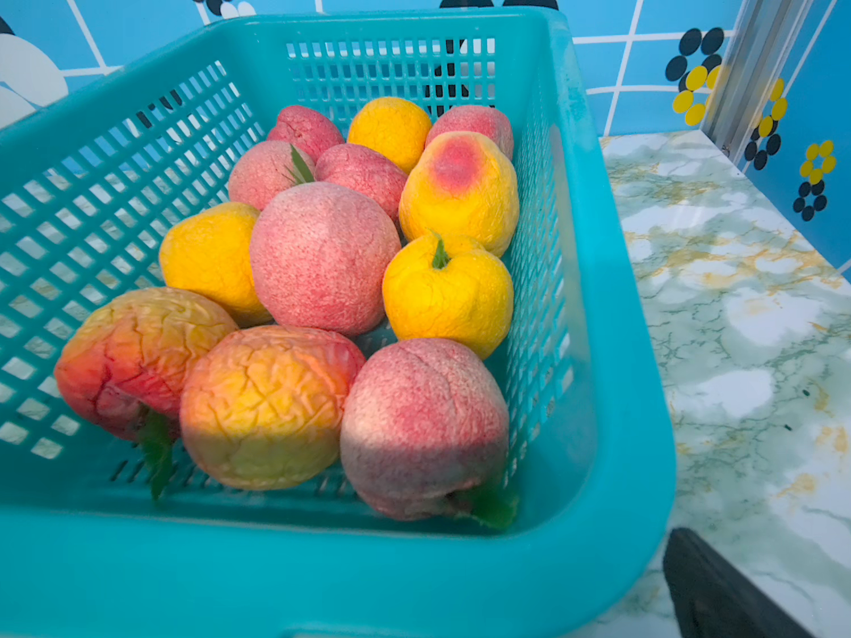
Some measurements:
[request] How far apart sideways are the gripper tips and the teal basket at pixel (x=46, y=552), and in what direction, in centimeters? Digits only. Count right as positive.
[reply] -7.2
